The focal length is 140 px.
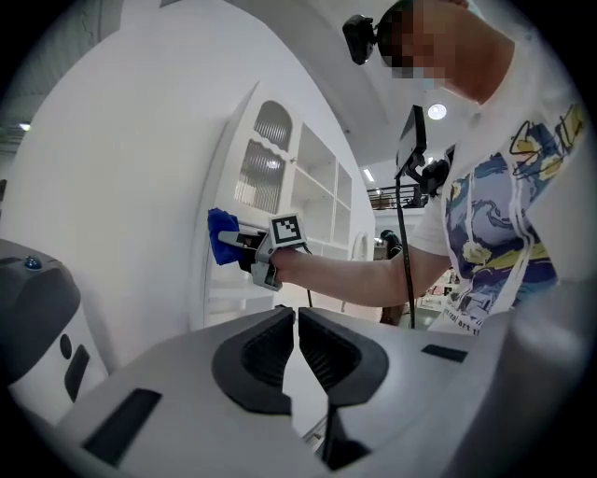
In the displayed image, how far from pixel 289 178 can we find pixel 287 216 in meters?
0.352

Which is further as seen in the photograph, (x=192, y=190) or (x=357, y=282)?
(x=192, y=190)

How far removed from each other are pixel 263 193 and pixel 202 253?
28.7 centimetres

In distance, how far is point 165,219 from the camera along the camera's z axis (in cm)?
41.3

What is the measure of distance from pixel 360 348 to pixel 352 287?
0.215 meters

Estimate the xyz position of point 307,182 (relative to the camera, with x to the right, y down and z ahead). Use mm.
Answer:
(60, -310, 727)

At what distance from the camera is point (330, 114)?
130.3 cm

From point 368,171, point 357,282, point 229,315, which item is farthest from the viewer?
point 368,171

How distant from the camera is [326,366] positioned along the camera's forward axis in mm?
71

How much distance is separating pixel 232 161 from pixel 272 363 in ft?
1.603

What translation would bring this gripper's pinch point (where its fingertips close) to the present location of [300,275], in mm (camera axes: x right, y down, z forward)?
(1, 18, 163)

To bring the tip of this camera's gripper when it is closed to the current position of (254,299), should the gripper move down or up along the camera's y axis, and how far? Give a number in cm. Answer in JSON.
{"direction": "down", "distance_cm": 23.7}

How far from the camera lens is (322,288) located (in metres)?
0.267

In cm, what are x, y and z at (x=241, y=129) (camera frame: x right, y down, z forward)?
(-18.8, -37.8, 39.0)

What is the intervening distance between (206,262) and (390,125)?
5.204 meters

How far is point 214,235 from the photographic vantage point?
289mm

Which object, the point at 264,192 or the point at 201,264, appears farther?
the point at 264,192

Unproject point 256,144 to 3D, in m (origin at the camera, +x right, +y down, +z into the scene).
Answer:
(-0.146, -0.348, 0.444)

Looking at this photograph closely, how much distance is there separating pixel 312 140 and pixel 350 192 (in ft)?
1.691

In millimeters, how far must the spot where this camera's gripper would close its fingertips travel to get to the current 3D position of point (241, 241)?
215

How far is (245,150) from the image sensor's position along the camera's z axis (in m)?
0.419

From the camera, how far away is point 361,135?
11.685 feet

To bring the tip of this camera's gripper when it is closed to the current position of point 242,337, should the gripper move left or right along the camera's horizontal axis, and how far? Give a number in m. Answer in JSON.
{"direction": "left", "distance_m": 0.036}

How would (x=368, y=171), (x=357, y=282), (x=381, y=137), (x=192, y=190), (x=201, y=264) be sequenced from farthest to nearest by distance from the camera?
(x=368, y=171) → (x=381, y=137) → (x=192, y=190) → (x=201, y=264) → (x=357, y=282)

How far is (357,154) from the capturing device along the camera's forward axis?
405.5 centimetres

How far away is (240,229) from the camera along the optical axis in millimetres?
444

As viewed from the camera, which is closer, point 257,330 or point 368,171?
point 257,330
